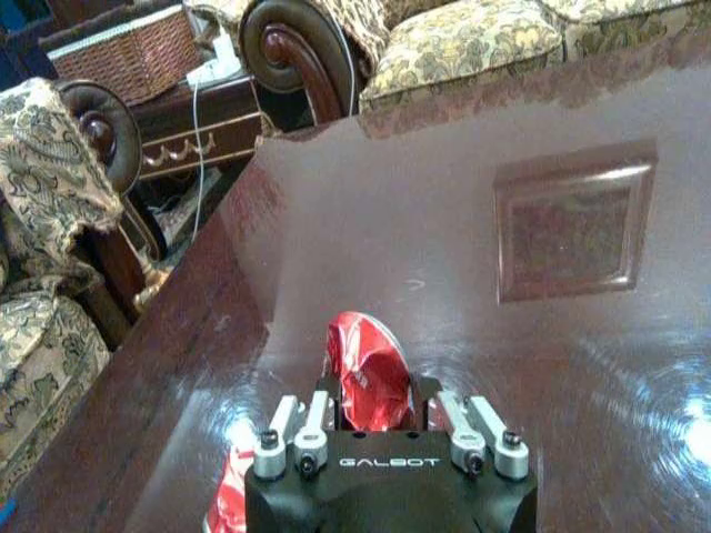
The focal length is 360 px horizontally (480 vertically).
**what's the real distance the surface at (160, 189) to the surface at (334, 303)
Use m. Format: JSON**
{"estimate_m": 1.958}

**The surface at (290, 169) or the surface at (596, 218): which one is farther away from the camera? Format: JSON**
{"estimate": "surface at (290, 169)"}

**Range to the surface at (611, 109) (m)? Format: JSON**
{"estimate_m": 0.425}

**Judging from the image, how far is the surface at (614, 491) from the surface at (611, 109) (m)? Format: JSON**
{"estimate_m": 0.385}

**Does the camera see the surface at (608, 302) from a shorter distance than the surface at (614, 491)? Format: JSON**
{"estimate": false}

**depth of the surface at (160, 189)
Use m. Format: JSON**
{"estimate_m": 1.932}

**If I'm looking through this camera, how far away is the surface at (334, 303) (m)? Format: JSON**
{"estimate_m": 0.311}

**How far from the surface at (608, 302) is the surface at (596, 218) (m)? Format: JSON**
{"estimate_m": 0.086}

